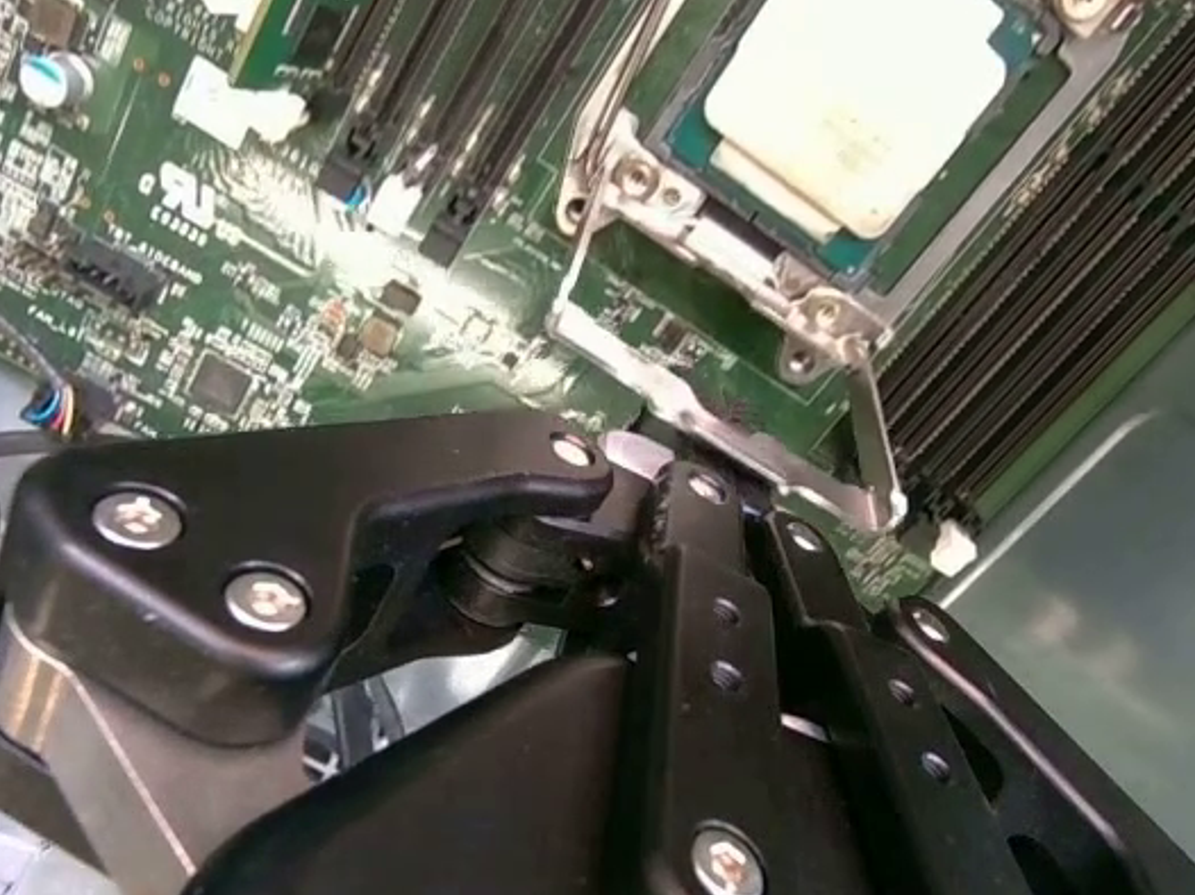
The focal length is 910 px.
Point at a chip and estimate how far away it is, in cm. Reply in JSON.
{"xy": [219, 389], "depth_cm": 19.3}
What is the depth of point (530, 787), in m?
0.069
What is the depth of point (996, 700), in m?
0.109
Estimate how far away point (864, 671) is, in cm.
9.5
